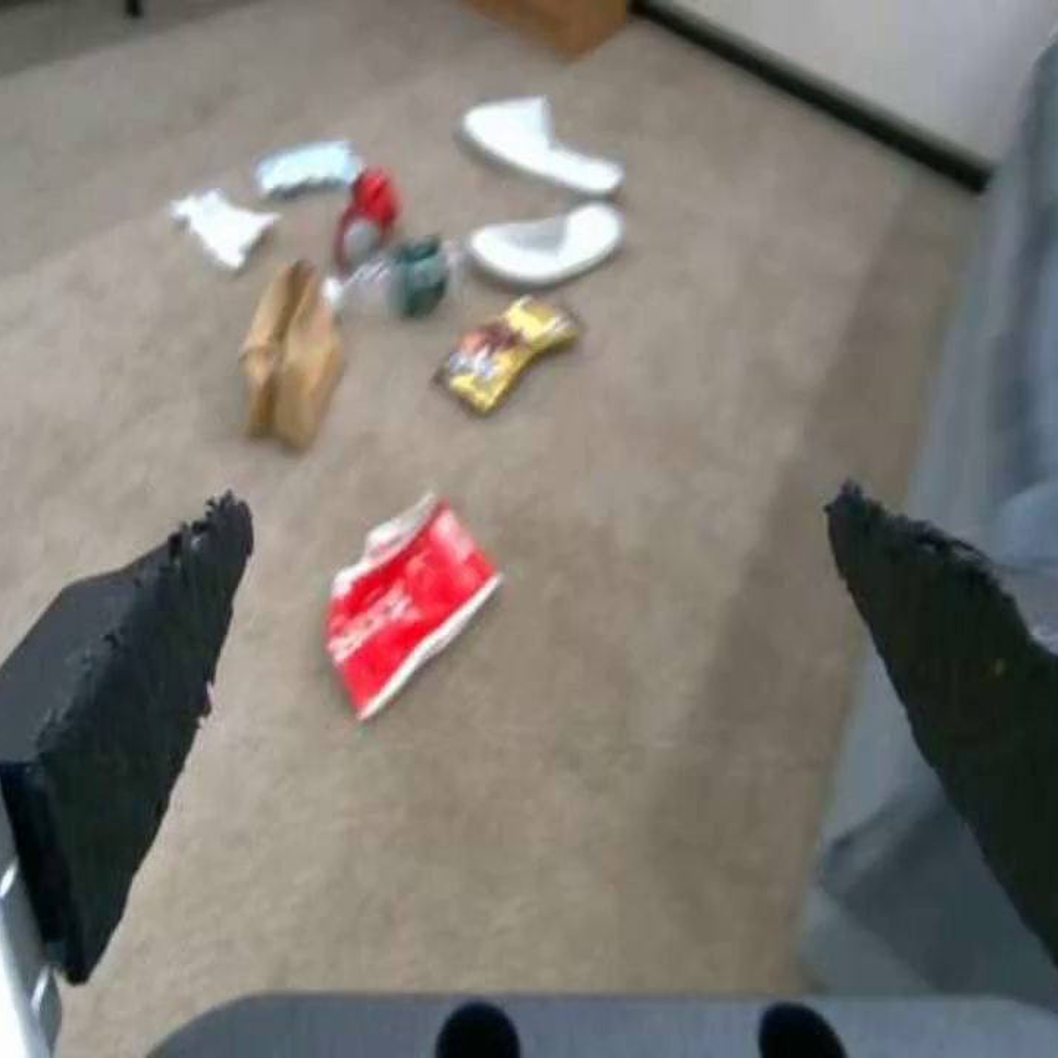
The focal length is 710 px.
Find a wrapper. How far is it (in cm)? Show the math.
Location: (409, 601)
Opposite edges: (333, 664), (467, 530)
Apparent size = √((467 - 333)² + (664 - 530)²) = 190 px
Real size ≈ 15.8 cm
Distance = focal length × real size / apparent size = 710 × 15.8 / 190 = 59.0 cm
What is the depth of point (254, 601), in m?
0.59
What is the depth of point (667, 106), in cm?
141.8
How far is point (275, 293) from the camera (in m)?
0.73
